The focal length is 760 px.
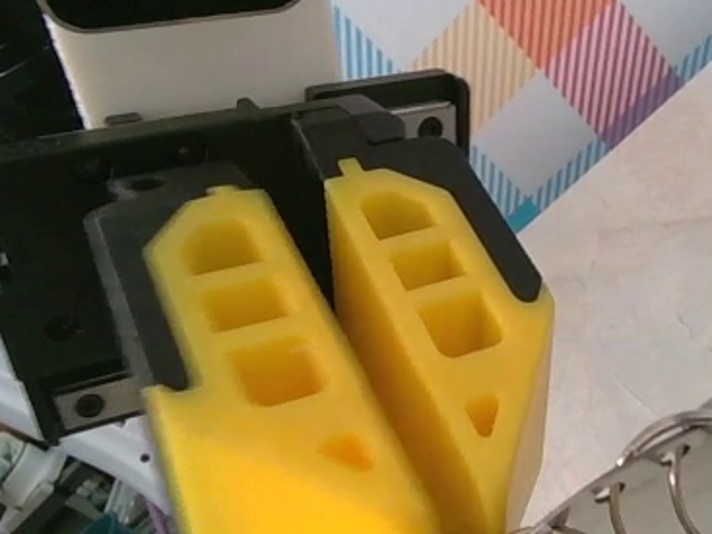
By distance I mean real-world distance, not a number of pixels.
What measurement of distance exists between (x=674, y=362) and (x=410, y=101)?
0.341 m

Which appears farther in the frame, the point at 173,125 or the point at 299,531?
the point at 173,125

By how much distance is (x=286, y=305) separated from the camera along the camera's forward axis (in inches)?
4.25

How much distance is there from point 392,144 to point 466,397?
53 millimetres

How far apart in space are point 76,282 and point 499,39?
0.593 metres

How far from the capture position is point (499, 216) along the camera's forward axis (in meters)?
0.123

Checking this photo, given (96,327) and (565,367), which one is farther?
(565,367)

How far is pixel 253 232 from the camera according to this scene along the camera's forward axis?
0.382ft

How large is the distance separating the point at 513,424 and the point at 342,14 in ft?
1.996

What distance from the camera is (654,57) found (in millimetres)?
680

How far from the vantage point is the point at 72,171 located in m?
0.130

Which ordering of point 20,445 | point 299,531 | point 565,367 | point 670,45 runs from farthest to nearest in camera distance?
point 20,445 > point 670,45 > point 565,367 > point 299,531

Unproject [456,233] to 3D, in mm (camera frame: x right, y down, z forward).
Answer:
(16, -5, 118)

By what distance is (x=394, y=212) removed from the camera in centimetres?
12.4

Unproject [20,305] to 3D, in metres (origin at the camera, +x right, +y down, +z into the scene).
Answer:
(-0.059, 0.007, 0.139)

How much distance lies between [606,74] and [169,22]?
0.627 metres

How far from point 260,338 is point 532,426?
0.126ft

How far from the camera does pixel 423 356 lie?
0.101 m

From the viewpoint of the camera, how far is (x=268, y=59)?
144mm

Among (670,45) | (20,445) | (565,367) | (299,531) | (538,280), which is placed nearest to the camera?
(299,531)

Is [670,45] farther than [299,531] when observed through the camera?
Yes

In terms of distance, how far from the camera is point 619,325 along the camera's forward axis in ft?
1.637

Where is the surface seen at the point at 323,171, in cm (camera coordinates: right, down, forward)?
(-0.5, -1.5, 12.6)
